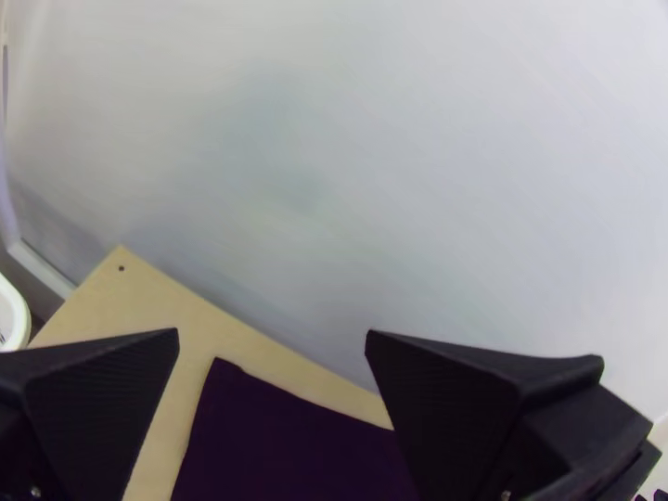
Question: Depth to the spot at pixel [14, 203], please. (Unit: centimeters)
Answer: 41.3

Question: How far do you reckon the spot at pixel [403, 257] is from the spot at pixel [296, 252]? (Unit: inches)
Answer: 4.9

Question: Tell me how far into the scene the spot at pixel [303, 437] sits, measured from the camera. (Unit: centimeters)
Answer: 30.2

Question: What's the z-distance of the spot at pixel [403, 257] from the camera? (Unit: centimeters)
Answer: 35.4

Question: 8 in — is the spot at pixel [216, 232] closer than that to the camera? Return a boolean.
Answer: false

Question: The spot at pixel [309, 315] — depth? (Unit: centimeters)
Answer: 44.1

